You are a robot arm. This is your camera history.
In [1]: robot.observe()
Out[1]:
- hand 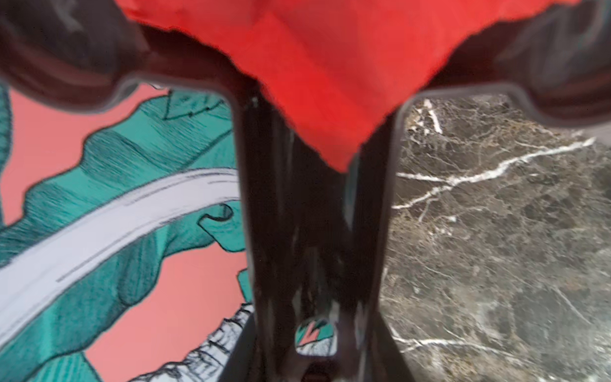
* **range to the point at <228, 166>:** 40.4 cm
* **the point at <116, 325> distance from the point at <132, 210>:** 9.5 cm
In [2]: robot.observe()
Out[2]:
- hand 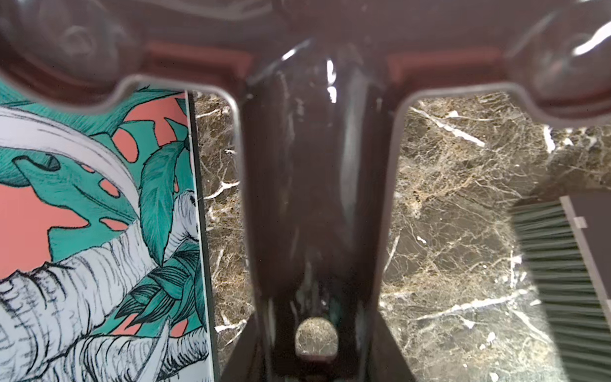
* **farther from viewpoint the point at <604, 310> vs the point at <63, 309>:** the point at <63, 309>
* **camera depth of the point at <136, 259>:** 45.7 cm
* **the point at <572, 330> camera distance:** 27.6 cm
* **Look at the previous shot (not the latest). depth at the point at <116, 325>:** 32.5 cm
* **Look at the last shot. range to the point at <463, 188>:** 33.2 cm
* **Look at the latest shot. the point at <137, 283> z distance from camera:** 45.4 cm
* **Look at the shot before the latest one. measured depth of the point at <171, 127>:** 36.1 cm
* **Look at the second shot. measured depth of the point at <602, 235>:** 24.5 cm
